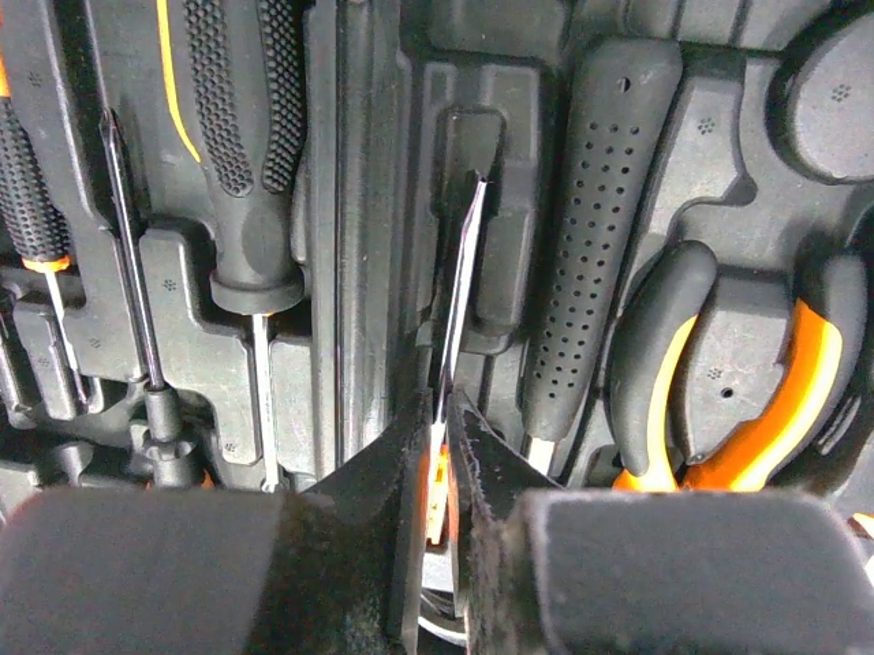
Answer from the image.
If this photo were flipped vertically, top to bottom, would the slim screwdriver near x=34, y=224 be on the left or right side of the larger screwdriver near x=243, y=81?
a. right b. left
b.
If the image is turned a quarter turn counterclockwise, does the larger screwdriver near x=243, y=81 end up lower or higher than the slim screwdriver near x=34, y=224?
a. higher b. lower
a.
